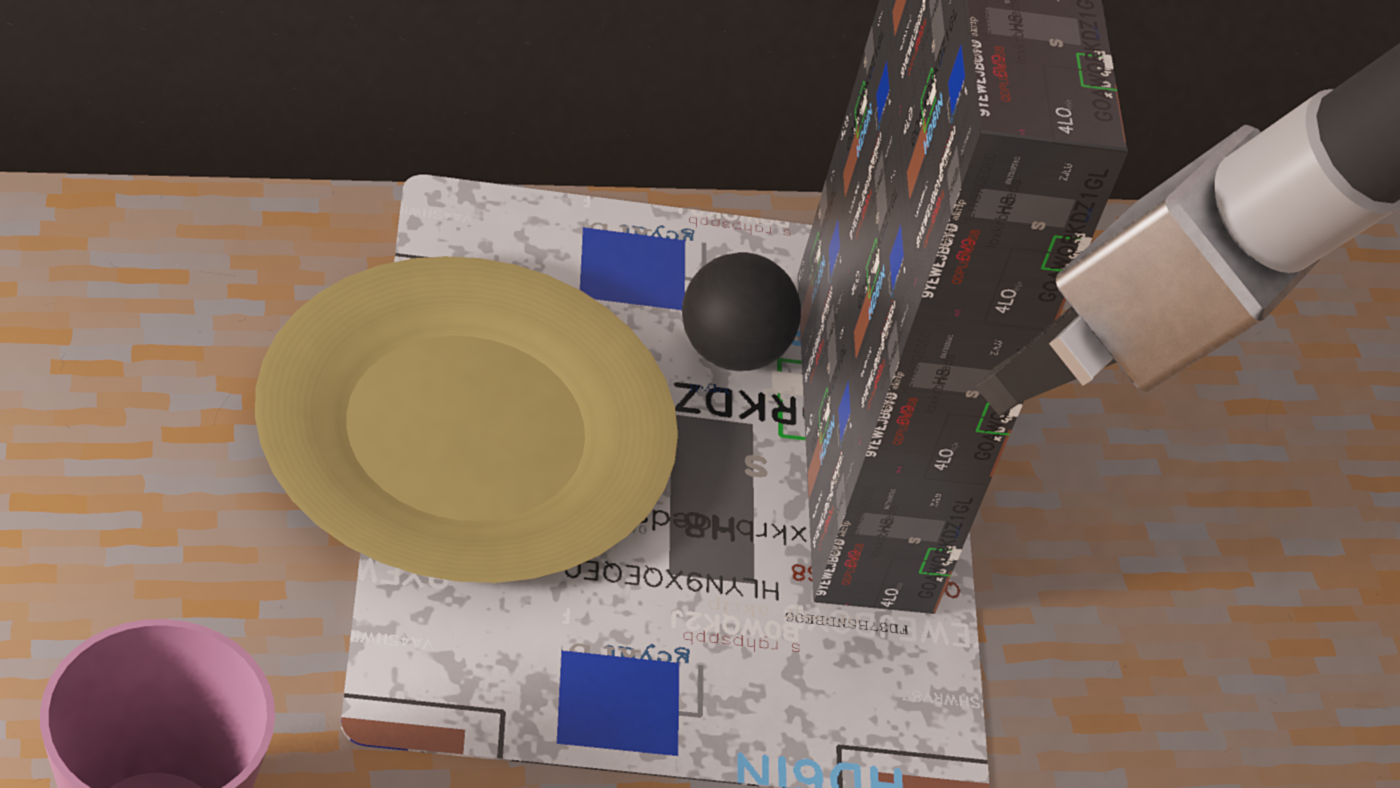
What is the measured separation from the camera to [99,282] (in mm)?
1210

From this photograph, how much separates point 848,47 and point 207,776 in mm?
736

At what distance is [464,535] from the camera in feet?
3.734

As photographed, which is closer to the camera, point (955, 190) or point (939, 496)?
point (955, 190)

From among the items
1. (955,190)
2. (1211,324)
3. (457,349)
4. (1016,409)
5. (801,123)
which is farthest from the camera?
(801,123)

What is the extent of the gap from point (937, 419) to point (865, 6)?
1.877ft

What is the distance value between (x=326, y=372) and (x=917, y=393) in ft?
0.958

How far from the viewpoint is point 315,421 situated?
1.164m

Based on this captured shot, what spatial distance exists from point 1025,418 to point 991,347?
234mm

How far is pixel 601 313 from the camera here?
123.2cm

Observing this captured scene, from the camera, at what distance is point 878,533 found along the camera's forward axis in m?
1.121

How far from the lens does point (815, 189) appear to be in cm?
169.8

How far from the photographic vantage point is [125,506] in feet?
3.705

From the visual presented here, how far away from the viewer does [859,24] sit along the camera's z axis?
159.0cm

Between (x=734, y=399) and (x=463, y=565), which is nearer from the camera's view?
(x=463, y=565)

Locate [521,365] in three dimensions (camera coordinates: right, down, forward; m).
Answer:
(-0.084, -0.013, 1.215)

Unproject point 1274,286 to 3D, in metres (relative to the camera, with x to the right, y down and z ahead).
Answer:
(0.190, -0.036, 0.855)

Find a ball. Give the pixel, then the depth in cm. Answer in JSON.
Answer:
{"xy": [741, 311], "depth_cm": 120.0}

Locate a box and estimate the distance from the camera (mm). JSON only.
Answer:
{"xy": [941, 272], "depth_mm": 996}
